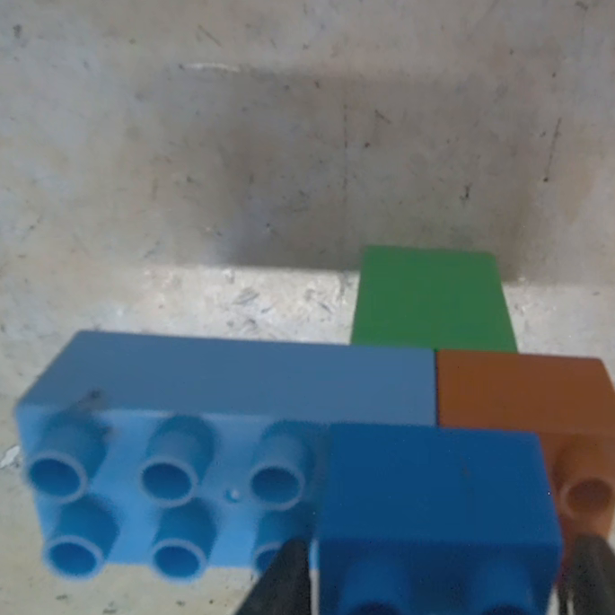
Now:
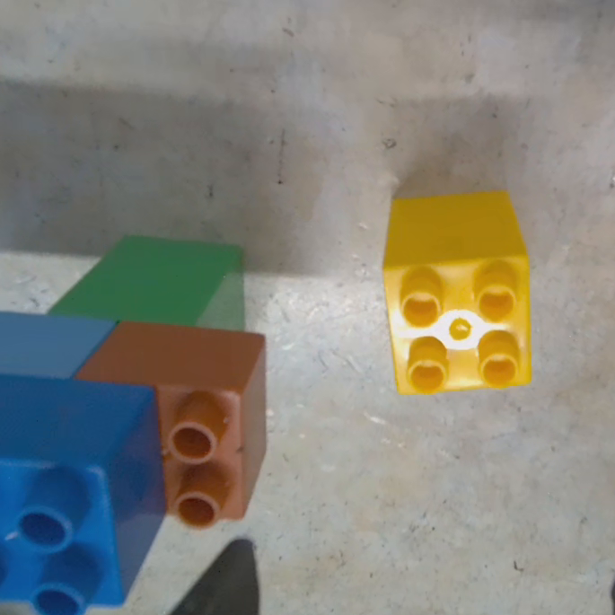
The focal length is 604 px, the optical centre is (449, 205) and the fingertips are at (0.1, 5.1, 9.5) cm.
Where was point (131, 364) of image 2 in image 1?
[487, 404]
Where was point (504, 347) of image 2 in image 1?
out of view
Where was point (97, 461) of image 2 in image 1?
[551, 537]
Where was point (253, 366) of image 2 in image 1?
[614, 403]
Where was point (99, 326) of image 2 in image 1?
[422, 357]
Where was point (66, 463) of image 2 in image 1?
[522, 541]
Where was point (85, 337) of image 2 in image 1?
[419, 372]
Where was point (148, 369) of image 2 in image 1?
[512, 409]
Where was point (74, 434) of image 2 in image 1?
[510, 504]
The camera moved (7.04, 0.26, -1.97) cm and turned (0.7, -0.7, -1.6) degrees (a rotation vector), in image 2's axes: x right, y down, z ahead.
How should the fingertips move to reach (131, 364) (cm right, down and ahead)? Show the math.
Same point in image 1: (487, 404)
Lens distortion: small
Corrected for the turn = (487, 404) rotated by (-0.7, 0.7, 1.6) degrees = (489, 413)
Parallax in x = 489 - 131 = 358 px
Pixels from centre = 489 - 449 = 40 px
Depth = (focal length × move right - pixels from centre × move ahead) / parallax = (604 × 7.04 - 40 × (-1.97)) / 358 = (4252.16 - (-78.8)) / 358 = 4330.96 / 358 = 12.1 cm
Right of the camera ≈ -6.4 cm
Down from the camera ≈ 3.0 cm
Offset = (right, down, depth) - fingertips = (-6.4, 3.0, 12.1) - (0.1, 5.1, 9.5) = (-6.5, -2.1, 2.6) cm
Between the fingers? no
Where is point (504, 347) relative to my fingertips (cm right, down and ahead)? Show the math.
Same point in image 1: out of view, so can't triangulate
Depth ≈ 13.4 cm
Right of the camera ≈ 1.2 cm
Down from the camera ≈ 2.9 cm
Offset = (right, down, depth) - fingertips = (1.2, 2.9, 13.4) - (0.1, 5.1, 9.5) = (1.1, -2.2, 3.9) cm
Between the fingers? no
